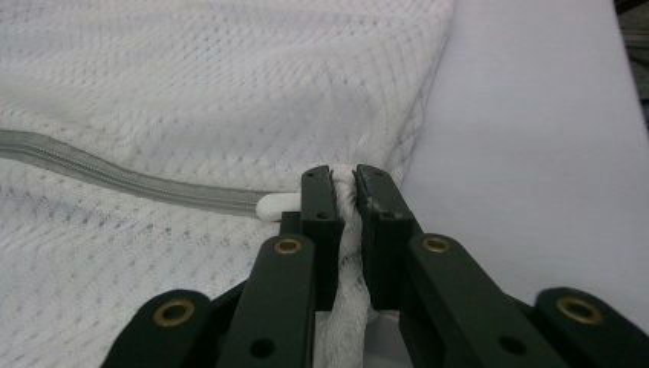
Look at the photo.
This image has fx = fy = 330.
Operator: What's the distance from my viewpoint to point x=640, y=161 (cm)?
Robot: 11.6 cm
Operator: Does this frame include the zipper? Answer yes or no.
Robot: yes
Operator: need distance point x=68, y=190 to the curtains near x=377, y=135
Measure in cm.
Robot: can't see any curtains
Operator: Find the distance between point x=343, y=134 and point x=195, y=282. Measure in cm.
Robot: 7.7 cm
